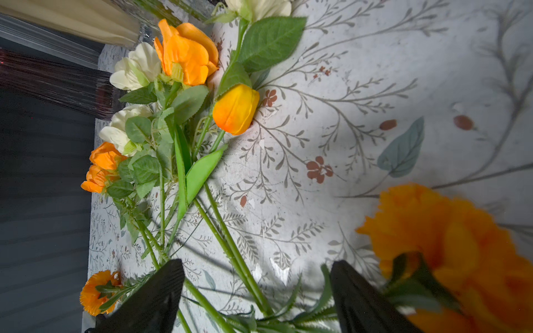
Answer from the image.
With equal real widths, which would appear wider in the image: the orange bud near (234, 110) or the ruffled orange marigold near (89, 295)? The orange bud
If the ruffled orange marigold were pushed to the left in the image, would it end up nearer the photo's centre? No
To bring the ruffled orange marigold horizontally closer to the orange bud, is moving it rightward in the image the wrong way? No
To focus on the ruffled orange marigold instead of the orange bud, should a photographer set the lens farther or nearer? Farther
